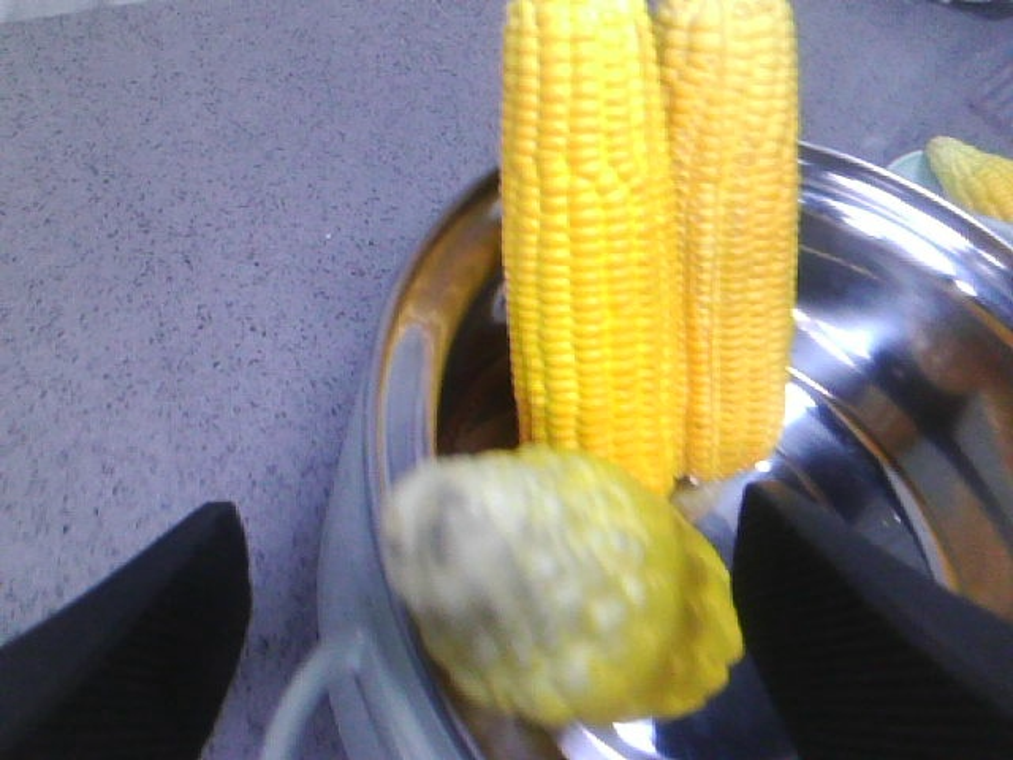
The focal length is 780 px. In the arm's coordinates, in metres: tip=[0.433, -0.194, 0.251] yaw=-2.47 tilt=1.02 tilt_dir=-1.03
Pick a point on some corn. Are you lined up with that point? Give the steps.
Corn: at (725, 51)
Spot straight below the gripper: (493, 542)
Gap right in the image ≈ 0.060 m
Gap up in the image ≈ 0.137 m
Image right, in the arm's axes = (cos(yaw), sin(yaw)) = (cos(-2.47), sin(-2.47)) = (-0.783, -0.622)
Image up, in the arm's axes = (-sin(yaw), cos(yaw)) = (0.622, -0.783)
Move = gap right × image right + gap up × image up = 0.060 × (-0.783, -0.622) + 0.137 × (0.622, -0.783) = (0.038, -0.145) m
Goal = tip + move = (0.433, -0.194) + (0.038, -0.145) = (0.471, -0.339) m
Distance to move = √(0.038² + (-0.145)²) = 0.150 m
Lined up (within 0.02 m)? 0.150 ≥ 0.02, so no
